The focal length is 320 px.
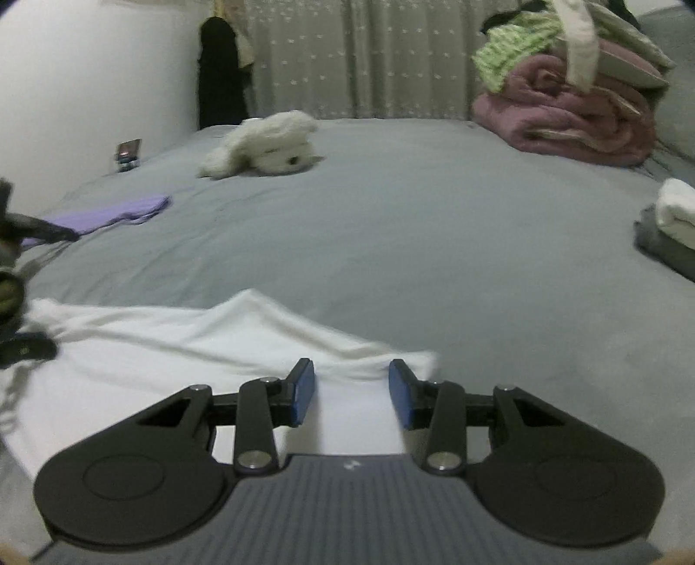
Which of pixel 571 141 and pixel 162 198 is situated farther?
pixel 571 141

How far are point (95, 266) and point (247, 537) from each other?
40.9 centimetres

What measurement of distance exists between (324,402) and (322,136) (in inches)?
35.19

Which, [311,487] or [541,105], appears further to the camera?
[541,105]

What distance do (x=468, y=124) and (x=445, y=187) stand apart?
873mm

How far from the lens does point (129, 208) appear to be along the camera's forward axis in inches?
17.93

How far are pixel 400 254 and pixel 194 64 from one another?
2451mm

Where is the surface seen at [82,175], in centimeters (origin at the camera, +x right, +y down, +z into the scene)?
(-139.6, -58.0, 117.5)

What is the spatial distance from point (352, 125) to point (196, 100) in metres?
1.576

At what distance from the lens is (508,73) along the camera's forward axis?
2.278ft

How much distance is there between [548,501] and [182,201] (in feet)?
1.864

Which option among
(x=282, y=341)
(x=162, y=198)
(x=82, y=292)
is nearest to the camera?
(x=282, y=341)

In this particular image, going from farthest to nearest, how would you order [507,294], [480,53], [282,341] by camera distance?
[480,53]
[507,294]
[282,341]

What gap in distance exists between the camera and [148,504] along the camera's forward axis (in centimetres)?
3.8

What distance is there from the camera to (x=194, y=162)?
76.3 cm

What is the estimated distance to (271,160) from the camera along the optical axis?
0.551m

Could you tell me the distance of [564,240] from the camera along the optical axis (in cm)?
29.9

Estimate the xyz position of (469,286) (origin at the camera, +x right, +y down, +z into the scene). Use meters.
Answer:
(0.092, 0.000, 0.241)

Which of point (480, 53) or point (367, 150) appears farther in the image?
point (480, 53)

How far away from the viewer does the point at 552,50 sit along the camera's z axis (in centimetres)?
58.5

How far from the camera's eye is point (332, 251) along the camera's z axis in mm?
298

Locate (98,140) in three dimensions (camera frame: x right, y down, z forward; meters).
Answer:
(-1.366, -0.794, 1.218)

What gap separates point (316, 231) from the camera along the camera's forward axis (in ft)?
1.107
